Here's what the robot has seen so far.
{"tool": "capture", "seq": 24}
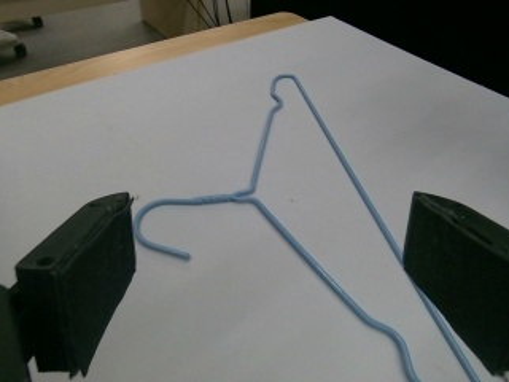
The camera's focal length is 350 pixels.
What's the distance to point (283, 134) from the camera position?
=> ~0.362 m.
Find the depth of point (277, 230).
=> ~0.277 m.
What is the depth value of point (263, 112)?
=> ~0.387 m.
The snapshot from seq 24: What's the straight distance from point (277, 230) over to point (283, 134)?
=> ~0.124 m.
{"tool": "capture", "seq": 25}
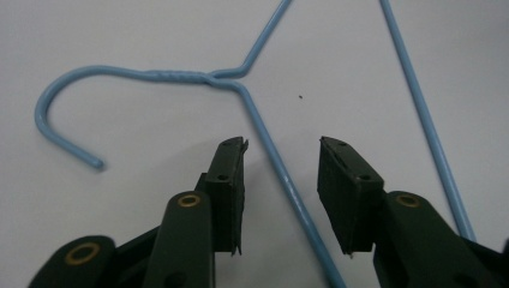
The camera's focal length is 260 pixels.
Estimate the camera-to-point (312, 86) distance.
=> ~0.143 m.
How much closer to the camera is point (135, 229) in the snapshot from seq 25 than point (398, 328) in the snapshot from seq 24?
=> 0.126 m.
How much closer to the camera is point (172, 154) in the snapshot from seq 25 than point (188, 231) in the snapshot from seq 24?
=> 0.145 m.
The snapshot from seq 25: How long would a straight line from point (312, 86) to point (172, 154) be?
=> ~0.082 m.
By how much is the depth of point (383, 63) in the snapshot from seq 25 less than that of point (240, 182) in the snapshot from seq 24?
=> 0.155 m.
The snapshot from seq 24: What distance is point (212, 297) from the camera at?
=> ~0.231 m.
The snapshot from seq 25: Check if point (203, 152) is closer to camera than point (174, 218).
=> Nope.
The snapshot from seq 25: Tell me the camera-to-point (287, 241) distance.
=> ~0.105 m.
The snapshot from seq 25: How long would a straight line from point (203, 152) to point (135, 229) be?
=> ~0.043 m.
